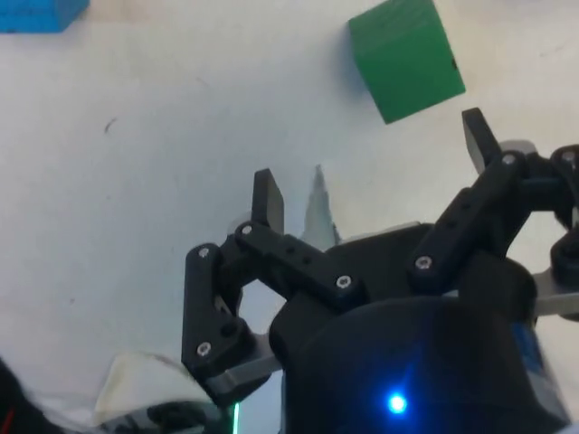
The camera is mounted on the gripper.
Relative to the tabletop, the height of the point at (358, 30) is 2.2 cm.
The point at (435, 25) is 5.0 cm above the tabletop.
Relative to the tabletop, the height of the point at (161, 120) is 0.0 cm.
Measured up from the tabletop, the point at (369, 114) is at 0.0 cm.
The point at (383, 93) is 5.3 cm above the tabletop.
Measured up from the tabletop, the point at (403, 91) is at 5.3 cm.
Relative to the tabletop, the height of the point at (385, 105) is 5.3 cm.
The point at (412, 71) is 5.3 cm above the tabletop.
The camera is 33.7 cm above the tabletop.
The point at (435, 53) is 5.3 cm above the tabletop.
